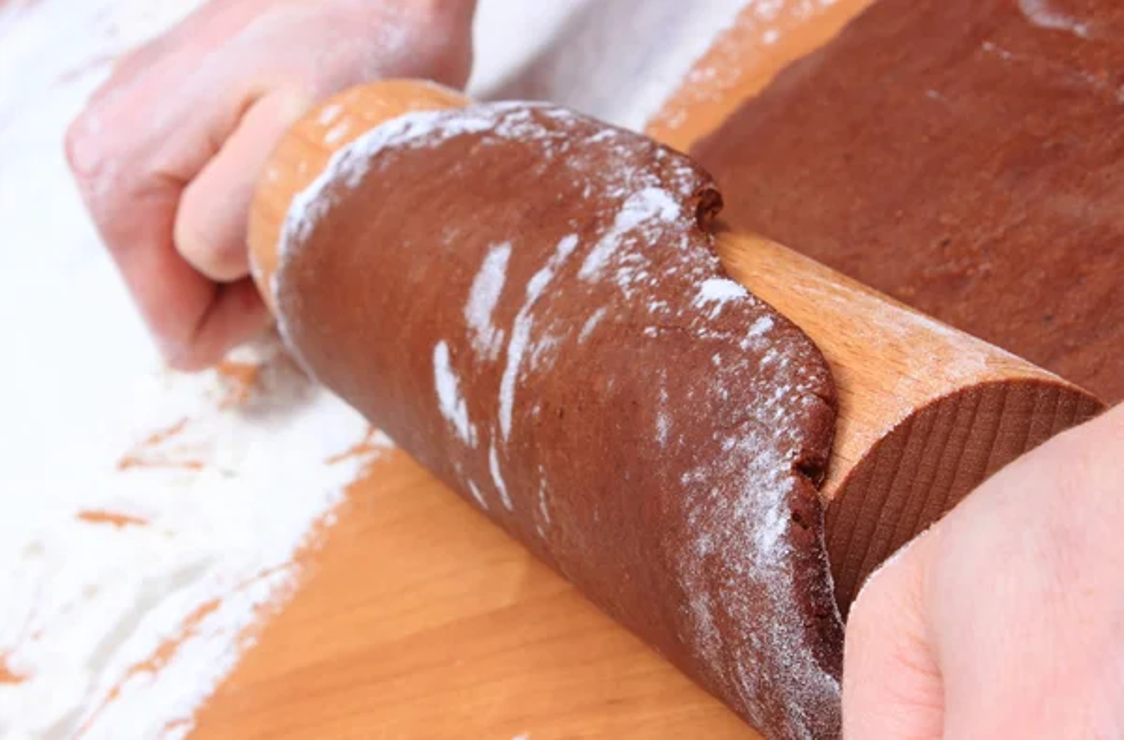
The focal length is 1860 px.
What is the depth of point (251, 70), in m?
0.650
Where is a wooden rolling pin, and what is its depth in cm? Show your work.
Location: (864, 336)
Endpoints: (295, 133), (1014, 456)
Size in the image = sqrt((1014 - 295)^2 + (456 - 133)^2) = 788 px
True size: about 18.0 cm
Depth = focal length * true size / size in the image = 1860 * 18.0 / 788 = 42.5 cm
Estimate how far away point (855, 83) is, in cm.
62.3
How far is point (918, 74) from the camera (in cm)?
60.7
